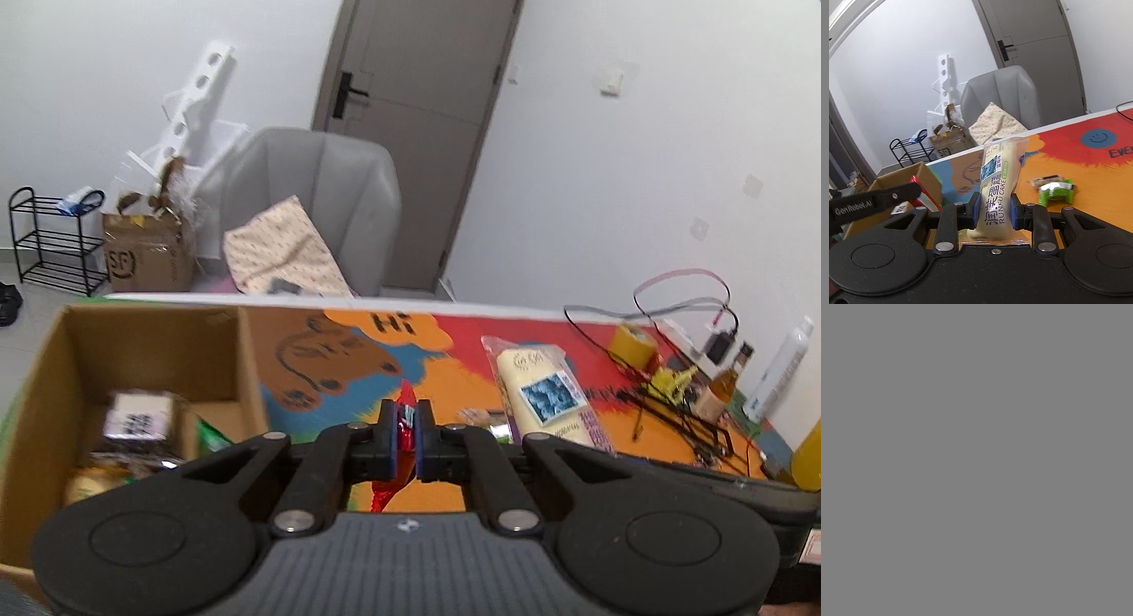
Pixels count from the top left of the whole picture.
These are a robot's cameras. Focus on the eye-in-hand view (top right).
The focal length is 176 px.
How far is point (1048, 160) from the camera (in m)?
0.38
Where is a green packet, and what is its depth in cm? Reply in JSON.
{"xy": [1057, 192], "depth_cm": 26.9}
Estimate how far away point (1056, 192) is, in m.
0.27
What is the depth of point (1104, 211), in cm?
22.6
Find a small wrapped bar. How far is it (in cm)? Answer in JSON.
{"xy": [1045, 180], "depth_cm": 30.4}
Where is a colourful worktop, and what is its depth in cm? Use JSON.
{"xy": [1096, 185], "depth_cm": 27.4}
